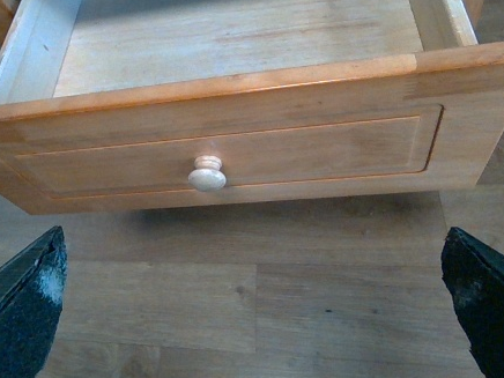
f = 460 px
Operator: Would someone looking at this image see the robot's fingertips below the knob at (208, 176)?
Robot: yes
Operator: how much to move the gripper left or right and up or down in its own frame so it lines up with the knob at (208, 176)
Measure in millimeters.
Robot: 8 to the left, 103 down
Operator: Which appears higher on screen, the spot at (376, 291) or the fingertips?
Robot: the fingertips
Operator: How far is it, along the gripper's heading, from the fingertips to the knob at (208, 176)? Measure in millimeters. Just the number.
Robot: 170
